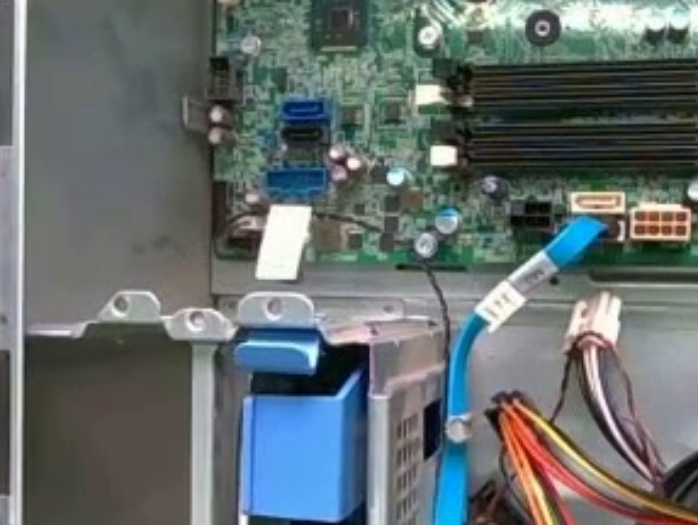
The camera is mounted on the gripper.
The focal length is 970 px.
- the depth at the spot at (x=339, y=300)?
- 36 cm
- Hey, which is nearer the camera, the spot at (x=3, y=202) or the spot at (x=507, y=236)?
- the spot at (x=3, y=202)
- Assess if the spot at (x=152, y=329) is at a larger distance from the camera than the spot at (x=147, y=66).
- no
- Estimate the camera's range to the spot at (x=132, y=416).
- 31 cm
- Not the pixel distance, the real one: how far is the spot at (x=507, y=236) from the spot at (x=132, y=416)?
- 14 cm
- how far the spot at (x=618, y=421) from the spot at (x=3, y=202)
- 19 cm
- Roughly how far is the spot at (x=339, y=300) from the spot at (x=147, y=66) in the actual scene?
- 11 cm
- distance camera the spot at (x=618, y=421)
- 30 cm
